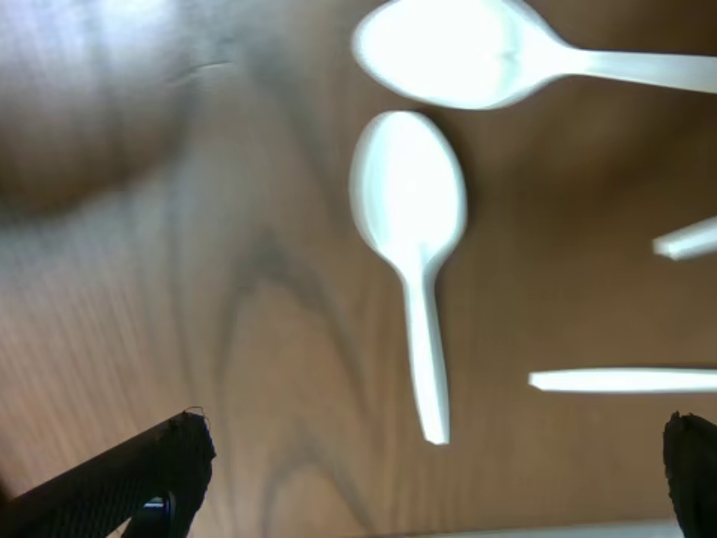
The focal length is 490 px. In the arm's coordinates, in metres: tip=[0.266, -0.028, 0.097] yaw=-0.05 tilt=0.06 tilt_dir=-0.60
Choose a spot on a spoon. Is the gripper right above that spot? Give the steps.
Spoon: pixel (407, 189)
Going straight down, the gripper lands at: (415, 226)
Gap right in the image ≈ -0.003 m
Gap up in the image ≈ 0.015 m
Image right, in the arm's axes = (cos(yaw), sin(yaw)) = (cos(-0.05), sin(-0.05)) = (0.999, -0.050)
Image up, in the arm's axes = (-sin(yaw), cos(yaw)) = (0.050, 0.999)
Move = gap right × image right + gap up × image up = -0.003 × (0.999, -0.050) + 0.015 × (0.050, 0.999) = (-0.002, 0.015) m
Target = tip + move = (0.266, -0.028) + (-0.002, 0.015) = (0.264, -0.013) m
Distance to move = √((-0.002)² + 0.015²) = 0.015 m
Lined up (within 0.02 m)? 0.015 < 0.02, so yes
